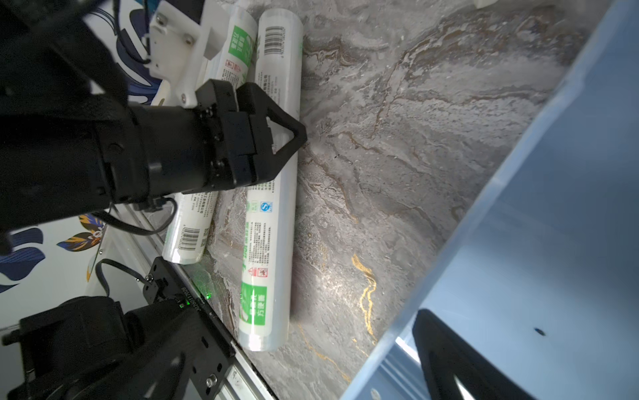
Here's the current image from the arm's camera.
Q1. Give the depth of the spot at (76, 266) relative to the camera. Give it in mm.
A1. 430 mm

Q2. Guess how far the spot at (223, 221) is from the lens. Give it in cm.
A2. 29.8 cm

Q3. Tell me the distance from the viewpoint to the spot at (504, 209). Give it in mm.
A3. 163 mm

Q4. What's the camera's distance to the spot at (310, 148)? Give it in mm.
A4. 246 mm

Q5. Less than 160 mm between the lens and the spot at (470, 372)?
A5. yes

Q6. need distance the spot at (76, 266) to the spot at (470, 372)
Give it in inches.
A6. 24.5 in

